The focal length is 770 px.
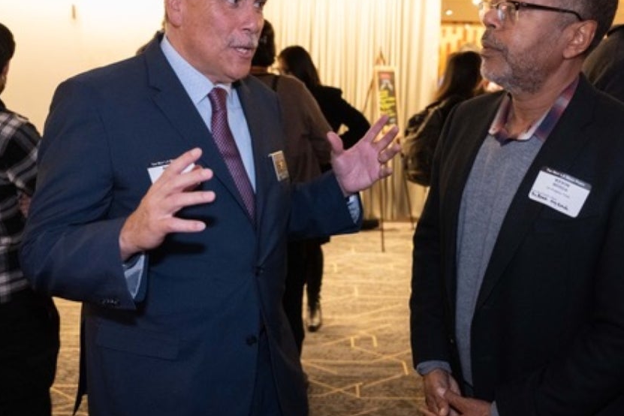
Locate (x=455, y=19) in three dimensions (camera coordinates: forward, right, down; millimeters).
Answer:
(11266, 2135, -2800)

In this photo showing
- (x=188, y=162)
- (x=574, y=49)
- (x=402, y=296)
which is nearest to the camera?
(x=188, y=162)

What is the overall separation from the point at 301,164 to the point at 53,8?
5.60 meters

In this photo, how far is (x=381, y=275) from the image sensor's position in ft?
21.5

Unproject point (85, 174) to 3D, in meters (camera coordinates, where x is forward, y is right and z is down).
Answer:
(1.63, -0.48, -0.07)

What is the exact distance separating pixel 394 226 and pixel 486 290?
698 centimetres

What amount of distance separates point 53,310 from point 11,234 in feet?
1.17

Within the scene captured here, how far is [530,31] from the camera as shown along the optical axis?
1788 mm

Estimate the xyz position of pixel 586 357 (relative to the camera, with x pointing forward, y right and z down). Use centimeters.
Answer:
(164, 59, 32)

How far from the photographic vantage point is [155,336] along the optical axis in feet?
5.77

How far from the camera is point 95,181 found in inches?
64.6

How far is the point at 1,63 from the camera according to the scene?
9.13 feet

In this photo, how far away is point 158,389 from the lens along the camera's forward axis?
5.82 feet

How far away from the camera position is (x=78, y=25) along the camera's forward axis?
27.6 ft

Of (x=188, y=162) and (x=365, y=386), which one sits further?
(x=365, y=386)

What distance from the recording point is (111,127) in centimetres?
168

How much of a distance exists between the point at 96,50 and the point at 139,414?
7.32 metres

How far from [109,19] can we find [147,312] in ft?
24.0

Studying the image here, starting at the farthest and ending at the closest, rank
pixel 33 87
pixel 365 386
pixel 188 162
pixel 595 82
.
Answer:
1. pixel 33 87
2. pixel 365 386
3. pixel 595 82
4. pixel 188 162

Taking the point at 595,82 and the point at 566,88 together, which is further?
the point at 595,82

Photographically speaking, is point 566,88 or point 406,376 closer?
point 566,88

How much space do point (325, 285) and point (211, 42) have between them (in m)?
4.58

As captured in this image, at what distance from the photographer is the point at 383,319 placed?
5.39 m
